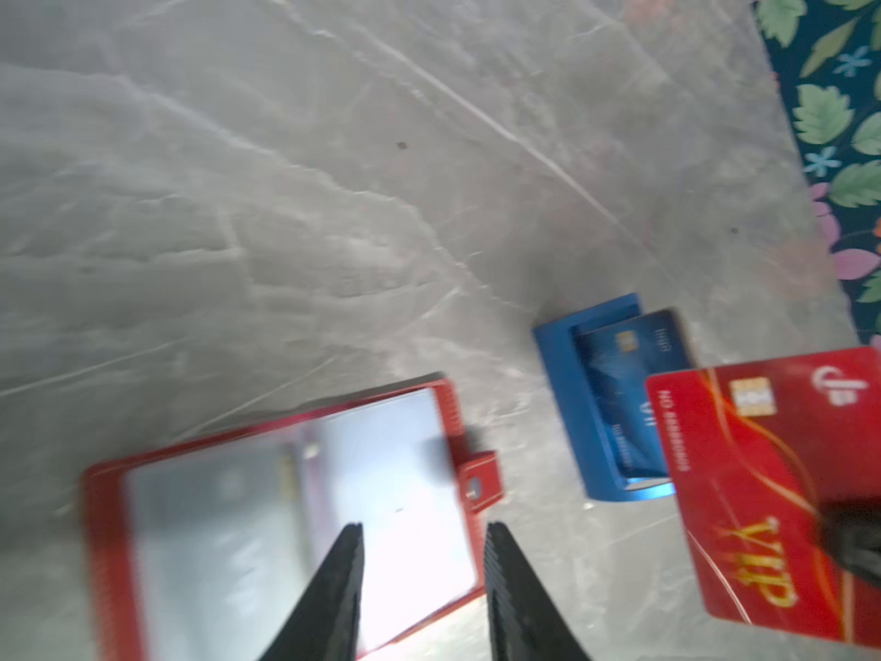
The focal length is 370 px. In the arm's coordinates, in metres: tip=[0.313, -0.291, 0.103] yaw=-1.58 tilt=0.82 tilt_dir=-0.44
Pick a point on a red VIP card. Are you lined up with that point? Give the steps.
Red VIP card: pixel (780, 434)
Going straight down, the gripper lands at: (427, 546)
Gap right in the picture ≈ 0.107 m
Gap up in the picture ≈ 0.025 m
Picture right, in the arm's axes = (cos(yaw), sin(yaw)) = (cos(-1.58), sin(-1.58)) = (-0.009, -1.000)
Picture up, in the arm's axes = (-sin(yaw), cos(yaw)) = (1.000, -0.009)
Move = gap right × picture right + gap up × picture up = 0.107 × (-0.009, -1.000) + 0.025 × (1.000, -0.009) = (0.024, -0.107) m
New position = tip + move = (0.313, -0.291) + (0.024, -0.107) = (0.337, -0.398) m
Distance to move = √(0.024² + (-0.107)²) = 0.110 m
Lined up (within 0.02 m)? 0.110 ≥ 0.02, so no
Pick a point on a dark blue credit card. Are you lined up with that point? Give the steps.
Dark blue credit card: pixel (637, 347)
Going straight down, the gripper lands at: (427, 546)
Gap right in the picture ≈ 0.147 m
Gap up in the picture ≈ 0.069 m
Picture right, in the arm's axes = (cos(yaw), sin(yaw)) = (cos(-1.58), sin(-1.58)) = (-0.009, -1.000)
Picture up, in the arm's axes = (-sin(yaw), cos(yaw)) = (1.000, -0.009)
Move = gap right × picture right + gap up × picture up = 0.147 × (-0.009, -1.000) + 0.069 × (1.000, -0.009) = (0.068, -0.148) m
New position = tip + move = (0.313, -0.291) + (0.068, -0.148) = (0.381, -0.439) m
Distance to move = √(0.068² + (-0.148)²) = 0.163 m
Lined up (within 0.02 m)? 0.163 ≥ 0.02, so no
